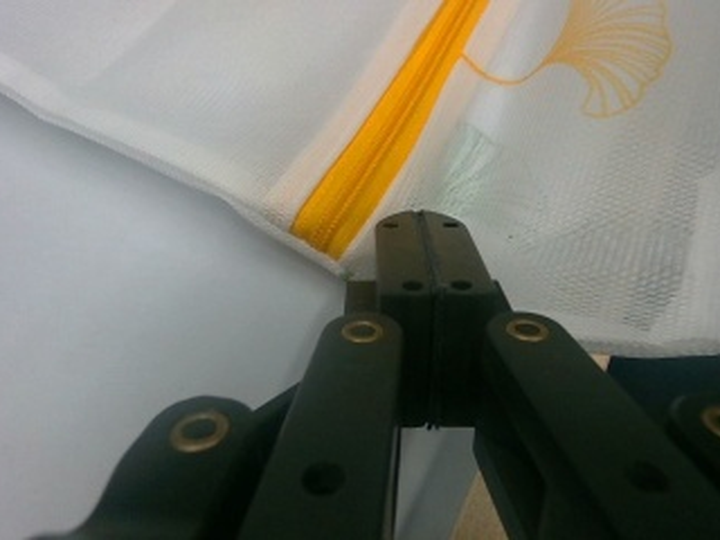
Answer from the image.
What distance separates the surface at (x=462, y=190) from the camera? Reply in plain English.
Seen from the camera, the surface at (x=462, y=190) lies at a depth of 11 cm.

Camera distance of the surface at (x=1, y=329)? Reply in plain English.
The surface at (x=1, y=329) lies at roughly 11 cm from the camera.

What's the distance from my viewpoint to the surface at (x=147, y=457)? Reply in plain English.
Looking through the camera, the surface at (x=147, y=457) is about 6 cm away.

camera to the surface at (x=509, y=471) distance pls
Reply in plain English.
From the look of it, the surface at (x=509, y=471) is 7 cm from the camera.

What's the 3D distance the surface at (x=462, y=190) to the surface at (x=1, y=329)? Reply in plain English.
The 3D distance between the surface at (x=462, y=190) and the surface at (x=1, y=329) comes to 11 cm.

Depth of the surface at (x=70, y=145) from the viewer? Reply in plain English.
From the viewpoint of this photo, the surface at (x=70, y=145) is 13 cm away.

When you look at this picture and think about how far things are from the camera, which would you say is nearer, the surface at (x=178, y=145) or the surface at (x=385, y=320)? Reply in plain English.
Depth-wise, of the surface at (x=178, y=145) and the surface at (x=385, y=320), the nearer is the surface at (x=385, y=320).

